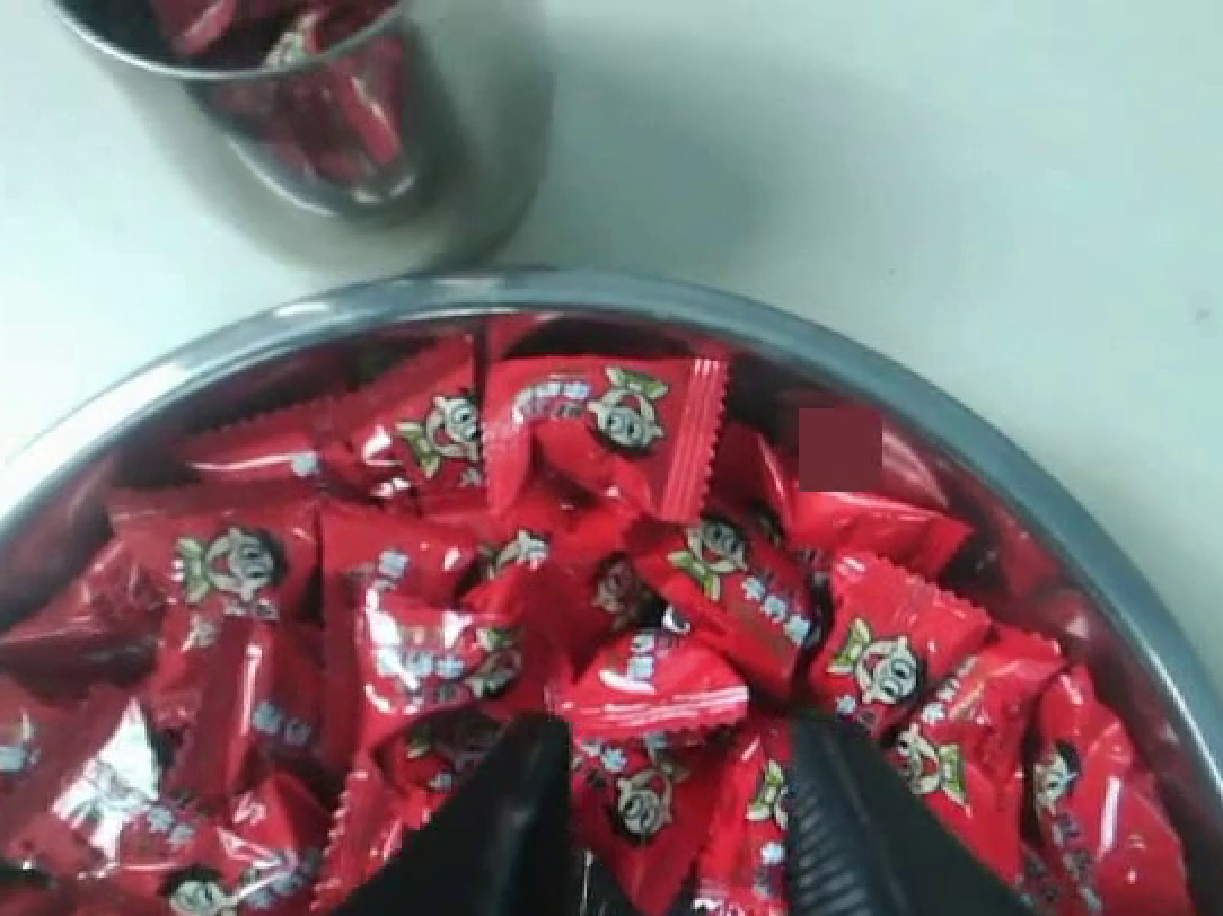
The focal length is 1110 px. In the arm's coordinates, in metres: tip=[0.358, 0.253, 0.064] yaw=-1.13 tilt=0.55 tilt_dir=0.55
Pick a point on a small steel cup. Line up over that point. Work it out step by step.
Small steel cup: pixel (407, 129)
Going straight down, the gripper lands at: (701, 758)
Error right in the image ≈ -0.047 m
Error up in the image ≈ 0.097 m
Image right, in the arm's axes = (cos(yaw), sin(yaw)) = (cos(-1.13), sin(-1.13)) = (0.427, -0.904)
Image up, in the arm's axes = (-sin(yaw), cos(yaw)) = (0.904, 0.427)
Move = error right · image right + error up · image up = -0.047 · (0.427, -0.904) + 0.097 · (0.904, 0.427) = (0.068, 0.084) m
New position = tip + move = (0.358, 0.253) + (0.068, 0.084) = (0.426, 0.337) m
Distance to move = √(0.068² + 0.084²) = 0.108 m
Already lined up (within 0.02 m)? 0.108 ≥ 0.02, so no
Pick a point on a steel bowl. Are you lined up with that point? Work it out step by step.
Steel bowl: pixel (1048, 569)
Going straight down, the gripper lands at: (701, 758)
Error right in the image ≈ 0.055 m
Error up in the image ≈ 0.032 m
Image right, in the arm's axes = (cos(yaw), sin(yaw)) = (cos(-1.13), sin(-1.13)) = (0.427, -0.904)
Image up, in the arm's axes = (-sin(yaw), cos(yaw)) = (0.904, 0.427)
Move = error right · image right + error up · image up = 0.055 · (0.427, -0.904) + 0.032 · (0.904, 0.427) = (0.052, -0.036) m
New position = tip + move = (0.358, 0.253) + (0.052, -0.036) = (0.410, 0.217) m
Distance to move = √(0.052² + (-0.036)²) = 0.063 m
Lined up (within 0.02 m)? 0.063 ≥ 0.02, so no
